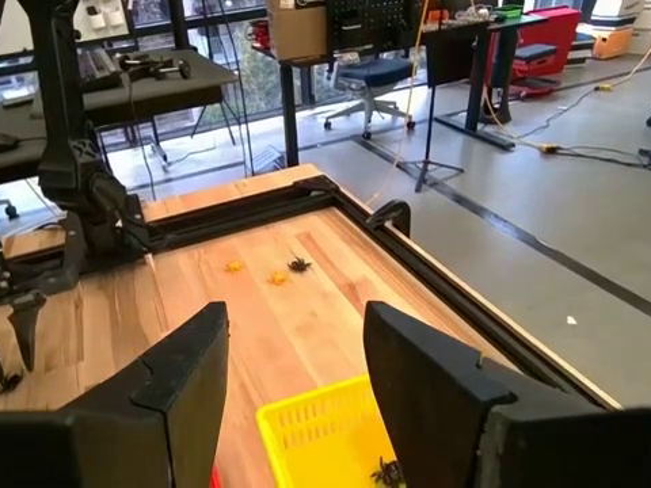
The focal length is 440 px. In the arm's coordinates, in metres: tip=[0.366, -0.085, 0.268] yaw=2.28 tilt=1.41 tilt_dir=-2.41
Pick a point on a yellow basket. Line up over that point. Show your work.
Yellow basket: at (323, 427)
Going straight down, the gripper lands: below the image
Offset right in the image ≈ 0.015 m
Offset up in the image ≈ 0.159 m
Image right, in the arm's axes = (cos(yaw), sin(yaw)) = (cos(2.28), sin(2.28)) = (-0.651, 0.759)
Image up, in the arm's axes = (-sin(yaw), cos(yaw)) = (-0.759, -0.651)
Move = offset right · image right + offset up · image up = 0.015 · (-0.651, 0.759) + 0.159 · (-0.759, -0.651) = (-0.130, -0.092) m
New position = tip + move = (0.366, -0.085) + (-0.130, -0.092) = (0.236, -0.177) m
Length of the move = √((-0.130)² + (-0.092)²) = 0.159 m
Already lined up (within 0.02 m)? 0.159 ≥ 0.02, so no
